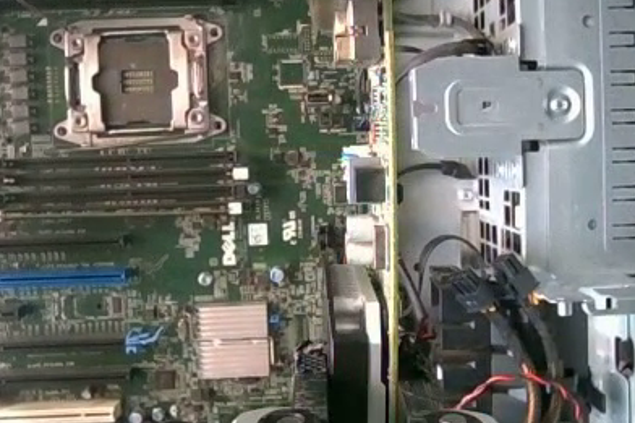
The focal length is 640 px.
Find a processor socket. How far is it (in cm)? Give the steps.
Location: (136, 72)
Edge pixels: (65, 84), (206, 79)
Size in the image = √((206 − 65)² + (84 − 79)²) = 141 px
True size ≈ 8.4 cm
Depth = focal length × true size / size in the image = 640 × 8.4 / 141 = 38.1 cm
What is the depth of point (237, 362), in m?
0.387
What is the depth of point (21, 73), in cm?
37.7
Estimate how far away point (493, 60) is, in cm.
31.1
